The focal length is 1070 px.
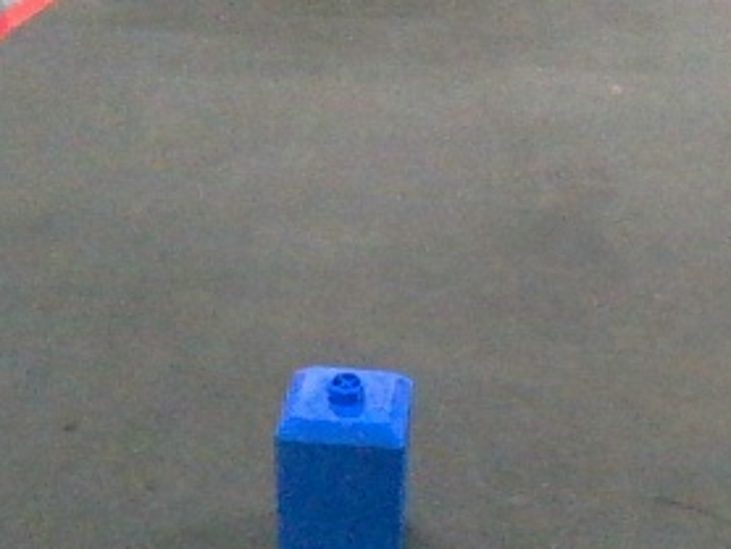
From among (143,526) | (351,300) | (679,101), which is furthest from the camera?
(679,101)

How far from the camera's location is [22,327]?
22.63 inches

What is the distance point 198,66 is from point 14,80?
0.542 ft

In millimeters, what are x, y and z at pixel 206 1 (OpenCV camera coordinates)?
(-187, -322, 1295)

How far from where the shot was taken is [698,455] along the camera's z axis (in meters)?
0.470

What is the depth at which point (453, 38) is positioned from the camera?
116.6cm

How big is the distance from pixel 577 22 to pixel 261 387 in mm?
865

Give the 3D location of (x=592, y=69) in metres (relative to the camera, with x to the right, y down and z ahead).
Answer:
(0.228, -0.206, 1.071)

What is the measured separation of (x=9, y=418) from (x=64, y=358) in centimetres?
5.8

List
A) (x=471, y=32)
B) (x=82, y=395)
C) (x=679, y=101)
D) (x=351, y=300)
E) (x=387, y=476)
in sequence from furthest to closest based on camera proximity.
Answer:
(x=471, y=32)
(x=679, y=101)
(x=351, y=300)
(x=82, y=395)
(x=387, y=476)

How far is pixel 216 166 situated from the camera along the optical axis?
0.799 metres

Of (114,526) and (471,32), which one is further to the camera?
(471,32)

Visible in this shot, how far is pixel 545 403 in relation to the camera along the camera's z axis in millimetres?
508

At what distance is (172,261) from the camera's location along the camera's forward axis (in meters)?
0.650

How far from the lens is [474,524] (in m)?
0.425

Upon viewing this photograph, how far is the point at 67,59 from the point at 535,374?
0.685 m

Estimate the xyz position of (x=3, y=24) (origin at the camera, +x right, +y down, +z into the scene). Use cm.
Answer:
(-38.4, -26.4, 117.4)

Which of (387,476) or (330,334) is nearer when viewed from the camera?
(387,476)

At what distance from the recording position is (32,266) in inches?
25.35

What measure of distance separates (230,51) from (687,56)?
47.8 centimetres

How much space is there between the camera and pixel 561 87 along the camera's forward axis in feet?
3.314

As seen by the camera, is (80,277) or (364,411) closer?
(364,411)

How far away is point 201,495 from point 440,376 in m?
0.145
